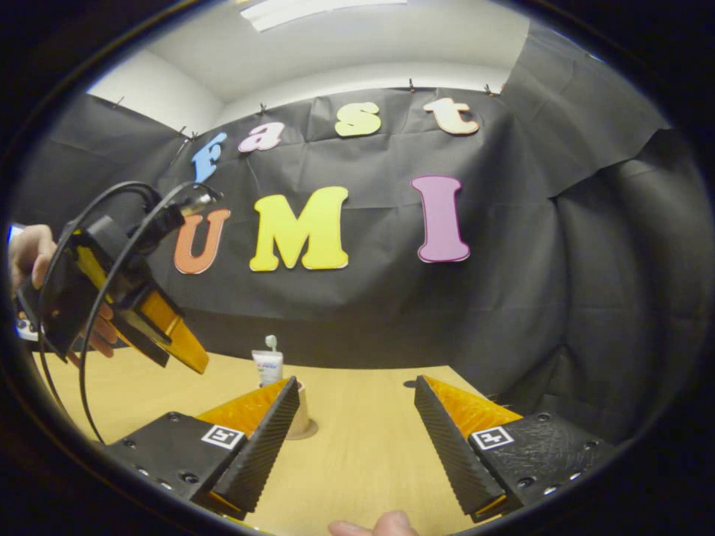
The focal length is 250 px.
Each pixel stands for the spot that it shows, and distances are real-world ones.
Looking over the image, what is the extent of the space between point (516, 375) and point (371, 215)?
2.590 feet

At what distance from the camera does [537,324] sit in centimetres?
58.5

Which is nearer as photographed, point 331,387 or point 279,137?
point 331,387

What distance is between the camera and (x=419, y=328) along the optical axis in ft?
2.22

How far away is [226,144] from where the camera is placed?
1029 millimetres

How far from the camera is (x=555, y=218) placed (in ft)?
1.92

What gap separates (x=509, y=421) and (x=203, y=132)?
2.01 meters

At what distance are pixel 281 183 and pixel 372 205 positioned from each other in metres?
0.40

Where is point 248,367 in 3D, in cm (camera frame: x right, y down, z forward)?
(-34.6, 35.1, 63.4)

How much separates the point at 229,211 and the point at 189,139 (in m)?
1.11

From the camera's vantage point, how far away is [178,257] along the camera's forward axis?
0.89 m

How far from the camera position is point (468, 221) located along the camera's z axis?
2.212ft

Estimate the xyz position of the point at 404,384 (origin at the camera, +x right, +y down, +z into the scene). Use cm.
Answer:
(11.6, 33.2, 52.7)

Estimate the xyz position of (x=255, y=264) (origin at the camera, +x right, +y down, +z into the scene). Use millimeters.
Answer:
(-367, -15, 801)

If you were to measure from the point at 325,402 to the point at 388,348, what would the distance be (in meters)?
0.30

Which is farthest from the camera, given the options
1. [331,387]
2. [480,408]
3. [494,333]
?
[494,333]

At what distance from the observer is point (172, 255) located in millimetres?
899

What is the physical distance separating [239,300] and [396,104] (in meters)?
1.15

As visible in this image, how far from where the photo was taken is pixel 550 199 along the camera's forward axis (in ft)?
1.96

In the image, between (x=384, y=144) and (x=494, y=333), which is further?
(x=384, y=144)

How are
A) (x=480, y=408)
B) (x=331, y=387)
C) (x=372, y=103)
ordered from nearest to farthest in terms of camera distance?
1. (x=480, y=408)
2. (x=331, y=387)
3. (x=372, y=103)

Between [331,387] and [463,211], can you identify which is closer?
[331,387]

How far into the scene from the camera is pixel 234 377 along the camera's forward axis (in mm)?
534
